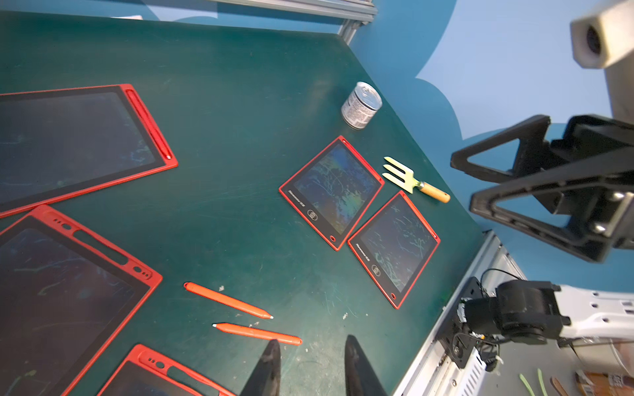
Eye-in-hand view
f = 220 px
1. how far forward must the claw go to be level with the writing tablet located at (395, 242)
0.312m
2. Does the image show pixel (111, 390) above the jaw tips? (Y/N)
N
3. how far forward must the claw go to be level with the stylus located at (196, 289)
0.140m
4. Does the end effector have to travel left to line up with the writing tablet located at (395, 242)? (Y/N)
N
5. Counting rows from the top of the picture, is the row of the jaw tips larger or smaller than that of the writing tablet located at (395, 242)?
larger
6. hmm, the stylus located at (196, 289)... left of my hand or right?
left
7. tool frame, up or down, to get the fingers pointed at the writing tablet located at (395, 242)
down
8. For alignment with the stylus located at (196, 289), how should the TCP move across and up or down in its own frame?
left: 0.140m / down: 0.108m
